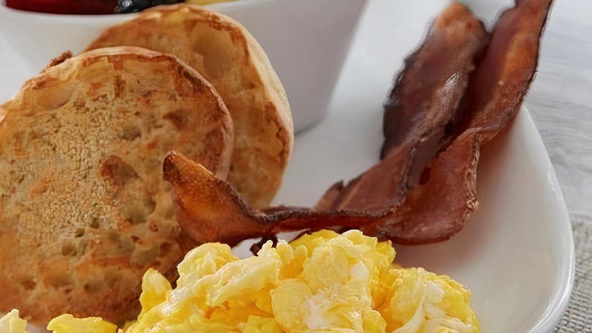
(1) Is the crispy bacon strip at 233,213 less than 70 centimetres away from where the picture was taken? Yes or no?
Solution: Yes.
